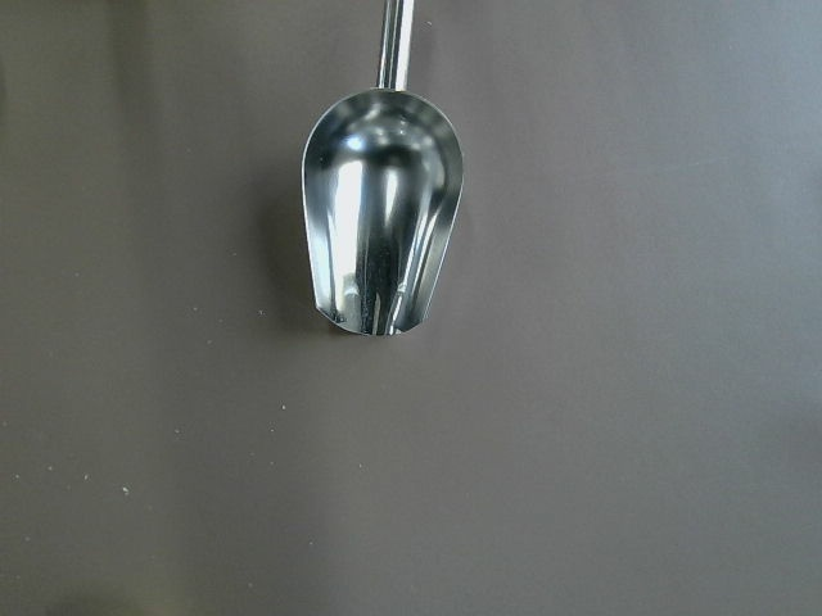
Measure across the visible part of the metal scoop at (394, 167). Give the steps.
True span ≈ 9.5 cm
Edges: (303, 167), (461, 167)
Span in pixels = 461 − 303 = 158 px
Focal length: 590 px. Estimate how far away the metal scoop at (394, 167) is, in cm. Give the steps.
Distance from the camera = focal length × true span ÷ span in pixels = 590 × 9.5 ÷ 158 = 35.5 cm
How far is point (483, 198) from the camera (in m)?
0.392
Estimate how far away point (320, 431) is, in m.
0.379
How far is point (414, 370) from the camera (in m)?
0.382
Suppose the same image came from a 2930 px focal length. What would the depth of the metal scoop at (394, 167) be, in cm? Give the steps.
Distance from the camera = focal length × true span ÷ span in pixels = 2930 × 9.5 ÷ 158 = 176.2 cm
